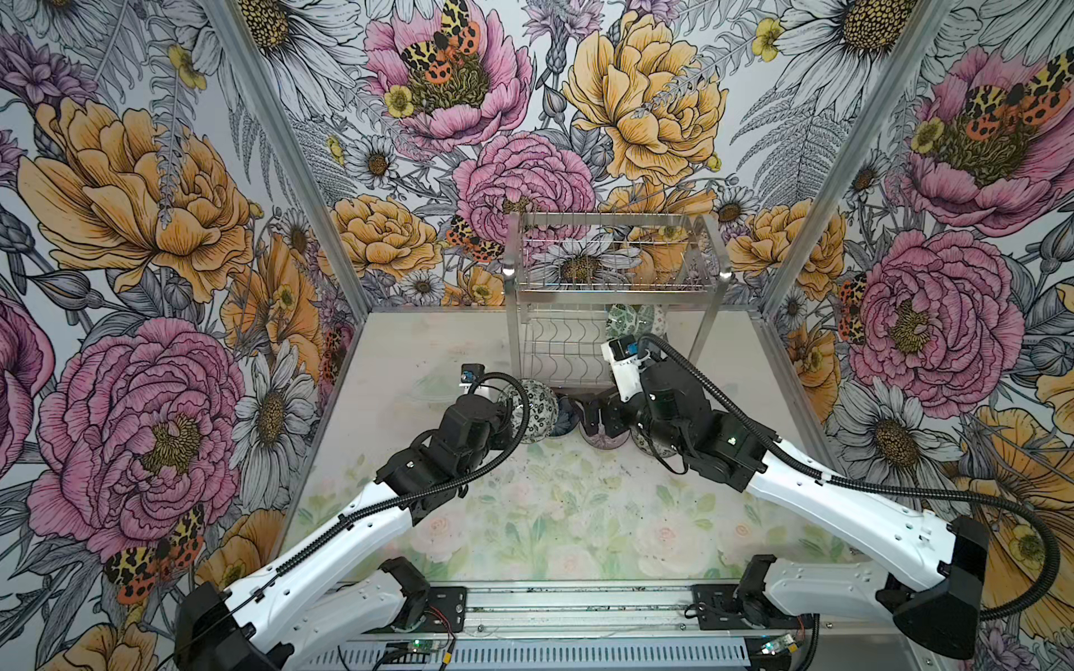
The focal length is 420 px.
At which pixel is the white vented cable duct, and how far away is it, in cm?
(704, 653), 71.9 cm
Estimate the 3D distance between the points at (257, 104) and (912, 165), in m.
1.232
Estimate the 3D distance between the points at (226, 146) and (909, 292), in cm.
127.2
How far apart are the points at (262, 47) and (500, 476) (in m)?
0.927
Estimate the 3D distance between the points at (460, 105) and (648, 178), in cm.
43.3
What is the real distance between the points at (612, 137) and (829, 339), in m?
0.699
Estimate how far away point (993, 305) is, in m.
0.651
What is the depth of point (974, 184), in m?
0.679
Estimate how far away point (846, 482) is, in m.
0.459
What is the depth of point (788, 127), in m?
0.893
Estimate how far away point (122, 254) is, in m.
0.554
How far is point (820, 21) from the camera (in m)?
0.756
